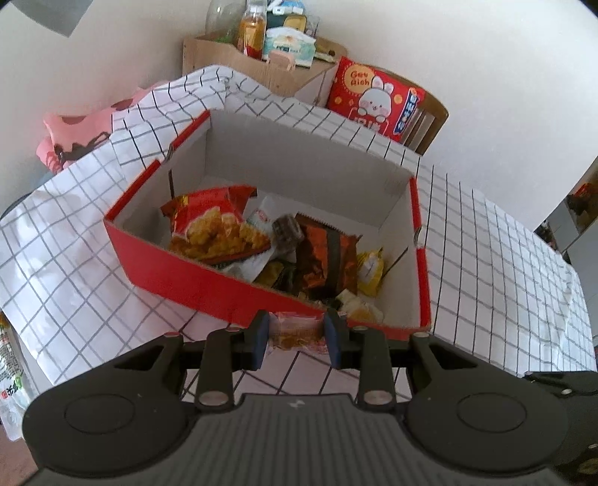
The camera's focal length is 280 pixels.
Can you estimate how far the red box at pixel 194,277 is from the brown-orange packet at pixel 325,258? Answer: Roughly 5.4 in.
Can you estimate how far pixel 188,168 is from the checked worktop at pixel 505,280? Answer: Roughly 21.6 in.
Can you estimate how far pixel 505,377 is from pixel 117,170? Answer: Roughly 18.0 in.
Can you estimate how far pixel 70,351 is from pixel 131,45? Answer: Roughly 23.9 in.
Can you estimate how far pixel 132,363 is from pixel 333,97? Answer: Roughly 42.9 in.
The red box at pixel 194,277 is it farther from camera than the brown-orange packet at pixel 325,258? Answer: No.
